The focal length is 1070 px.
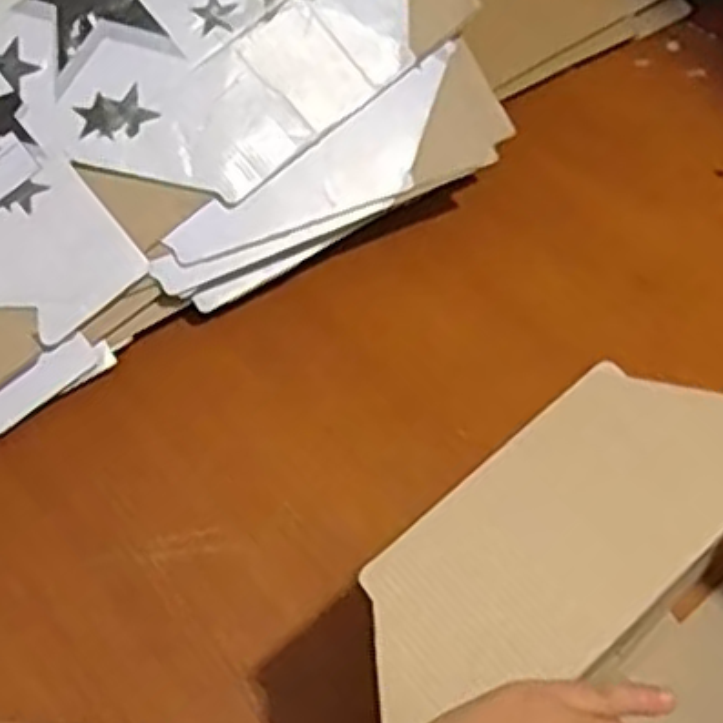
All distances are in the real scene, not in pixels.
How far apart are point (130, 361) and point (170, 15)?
0.221 meters

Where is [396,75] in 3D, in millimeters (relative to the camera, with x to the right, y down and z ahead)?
(22, -184, 684)

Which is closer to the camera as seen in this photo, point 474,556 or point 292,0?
point 474,556

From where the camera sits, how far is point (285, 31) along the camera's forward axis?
67.2 centimetres

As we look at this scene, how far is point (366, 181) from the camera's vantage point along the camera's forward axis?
0.673 metres

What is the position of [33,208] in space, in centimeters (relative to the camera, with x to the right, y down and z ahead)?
(-19.8, -9.3, 62.1)

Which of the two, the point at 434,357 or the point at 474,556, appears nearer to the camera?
the point at 474,556

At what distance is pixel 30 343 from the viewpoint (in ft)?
2.029

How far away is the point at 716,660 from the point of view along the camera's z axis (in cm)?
58.0

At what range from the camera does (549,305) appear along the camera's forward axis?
2.289ft

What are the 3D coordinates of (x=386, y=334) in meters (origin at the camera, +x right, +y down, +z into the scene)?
(0.014, -0.018, 0.682)

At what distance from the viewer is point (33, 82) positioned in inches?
24.65

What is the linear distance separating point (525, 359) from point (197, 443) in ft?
0.682

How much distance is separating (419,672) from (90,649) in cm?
21.2

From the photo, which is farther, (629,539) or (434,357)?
(434,357)

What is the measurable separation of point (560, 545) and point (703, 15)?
551 millimetres

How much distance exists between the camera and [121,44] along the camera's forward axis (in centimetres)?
64.0

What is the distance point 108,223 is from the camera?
630 millimetres

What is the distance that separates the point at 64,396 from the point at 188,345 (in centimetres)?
8.4

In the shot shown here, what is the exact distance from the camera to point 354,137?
67.5 centimetres

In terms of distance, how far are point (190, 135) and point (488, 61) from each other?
256 millimetres
